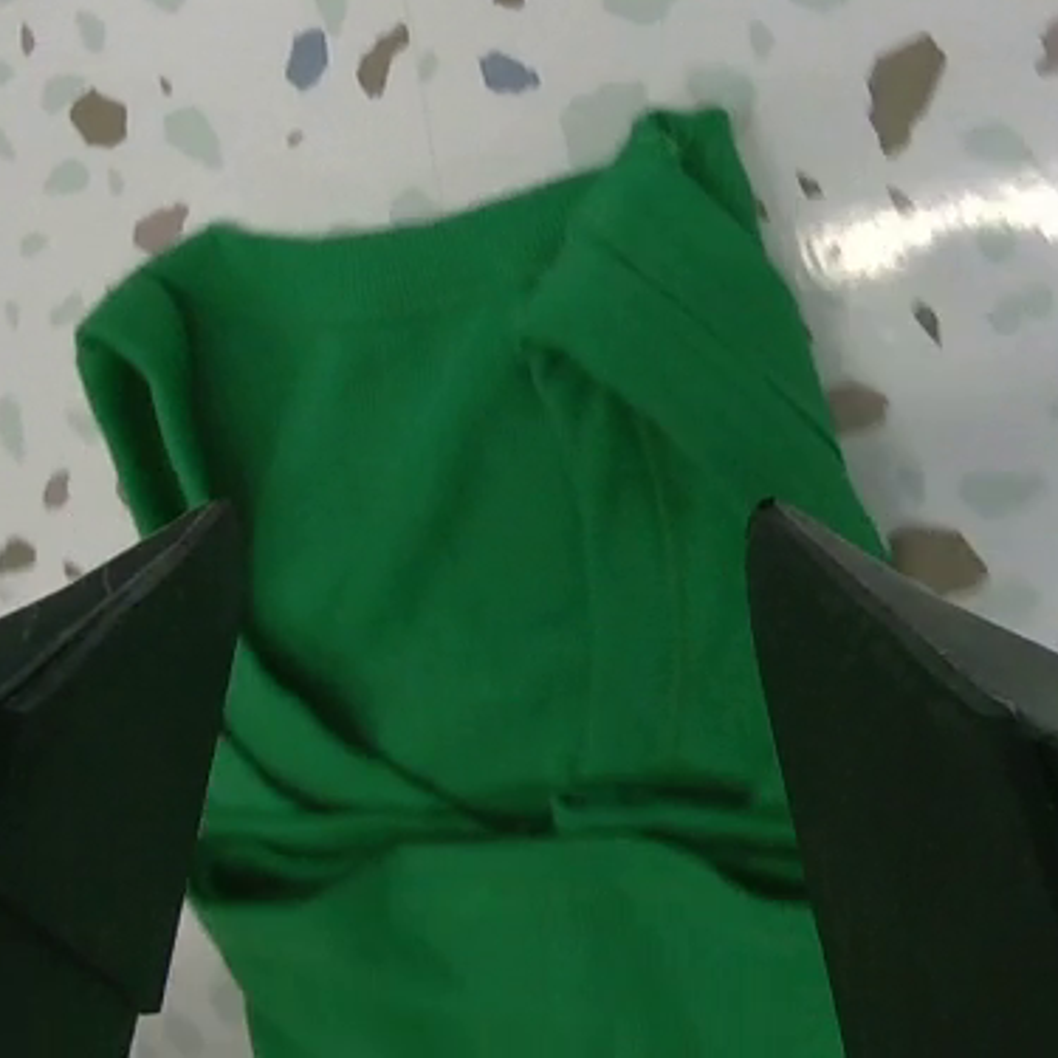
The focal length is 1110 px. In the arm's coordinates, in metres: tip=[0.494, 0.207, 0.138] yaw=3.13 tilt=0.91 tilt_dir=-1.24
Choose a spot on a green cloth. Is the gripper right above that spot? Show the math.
Green cloth: at (495, 430)
Going straight down, the gripper lands at: (684, 463)
Gap right in the picture ~ -0.049 m
Gap up in the picture ~ 0.005 m
Picture right, in the arm's axes = (cos(yaw), sin(yaw)) = (cos(3.13), sin(3.13)) = (-1.000, 0.012)
Picture up, in the arm's axes = (-sin(yaw), cos(yaw)) = (-0.012, -1.000)
Move = gap right * picture right + gap up * picture up = -0.049 * (-1.000, 0.012) + 0.005 * (-0.012, -1.000) = (0.049, -0.006) m
New position = tip + move = (0.494, 0.207) + (0.049, -0.006) = (0.543, 0.201) m
Length of the move = sqrt(0.049**2 + (-0.006)**2) = 0.049 m
Lined up (within 0.02 m)? 0.049 >= 0.02, so no
